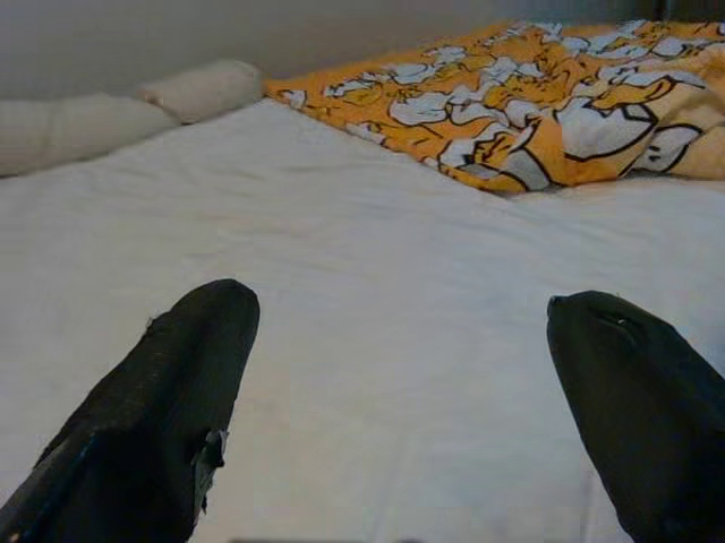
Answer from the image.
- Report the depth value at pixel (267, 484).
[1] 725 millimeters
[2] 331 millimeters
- 2
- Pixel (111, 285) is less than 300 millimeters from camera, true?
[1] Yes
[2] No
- 2
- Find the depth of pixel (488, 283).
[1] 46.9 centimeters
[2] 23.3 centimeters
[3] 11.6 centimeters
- 1
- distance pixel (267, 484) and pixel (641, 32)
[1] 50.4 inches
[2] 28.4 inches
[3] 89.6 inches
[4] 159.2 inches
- 1
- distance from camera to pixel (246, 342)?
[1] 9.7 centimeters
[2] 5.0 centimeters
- 1
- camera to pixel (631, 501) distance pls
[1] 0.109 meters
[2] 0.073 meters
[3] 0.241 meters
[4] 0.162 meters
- 2
